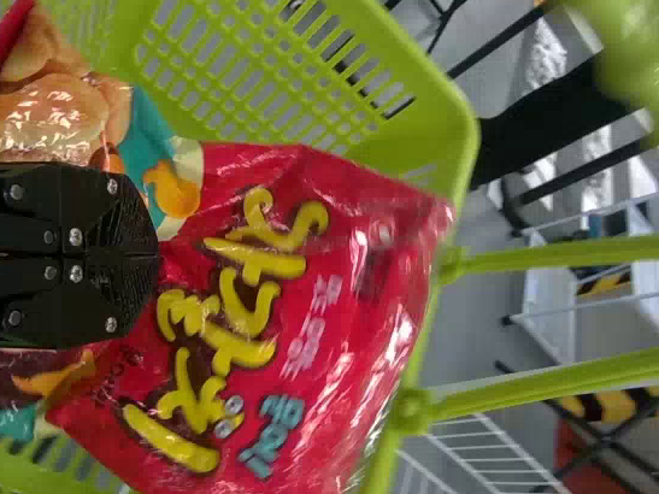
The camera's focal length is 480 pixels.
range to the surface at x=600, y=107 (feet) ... 6
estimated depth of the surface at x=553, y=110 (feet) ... 6
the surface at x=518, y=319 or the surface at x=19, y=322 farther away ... surface at x=518, y=319
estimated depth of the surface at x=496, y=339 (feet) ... 6
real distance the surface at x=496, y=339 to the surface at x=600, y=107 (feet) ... 3
